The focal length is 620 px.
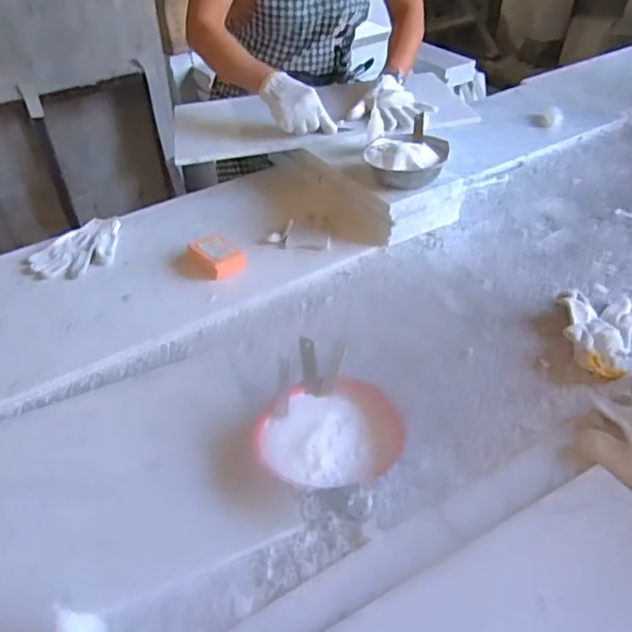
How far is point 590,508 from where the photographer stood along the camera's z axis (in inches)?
23.88

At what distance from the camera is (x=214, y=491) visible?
0.69m

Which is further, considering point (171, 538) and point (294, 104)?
point (294, 104)

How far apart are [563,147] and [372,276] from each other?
58.0cm

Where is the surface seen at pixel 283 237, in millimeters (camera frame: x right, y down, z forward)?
(-56, -135, 1071)

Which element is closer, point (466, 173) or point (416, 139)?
point (416, 139)

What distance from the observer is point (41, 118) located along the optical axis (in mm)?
1720

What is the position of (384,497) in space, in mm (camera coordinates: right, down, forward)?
(75, 199, 673)

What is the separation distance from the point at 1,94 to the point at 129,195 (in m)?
0.53

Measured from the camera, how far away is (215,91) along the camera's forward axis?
4.912 feet

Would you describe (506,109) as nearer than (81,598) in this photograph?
No

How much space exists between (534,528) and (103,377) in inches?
23.12

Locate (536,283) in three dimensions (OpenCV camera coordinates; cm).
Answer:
(33.7, -4.9, 93.8)

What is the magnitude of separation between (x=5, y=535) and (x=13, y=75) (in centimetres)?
140.0

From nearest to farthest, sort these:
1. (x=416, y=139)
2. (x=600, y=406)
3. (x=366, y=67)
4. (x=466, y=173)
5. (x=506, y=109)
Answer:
(x=600, y=406), (x=416, y=139), (x=466, y=173), (x=506, y=109), (x=366, y=67)

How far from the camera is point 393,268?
101.1 centimetres

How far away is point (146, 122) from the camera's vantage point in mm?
1943

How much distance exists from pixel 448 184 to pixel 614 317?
349 millimetres

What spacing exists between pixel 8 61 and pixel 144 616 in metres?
1.55

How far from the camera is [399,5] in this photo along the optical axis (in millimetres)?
1315

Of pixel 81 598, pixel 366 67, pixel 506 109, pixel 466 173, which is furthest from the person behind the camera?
pixel 366 67

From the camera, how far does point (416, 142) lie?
104.3 cm

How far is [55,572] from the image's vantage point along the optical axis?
2.074 feet
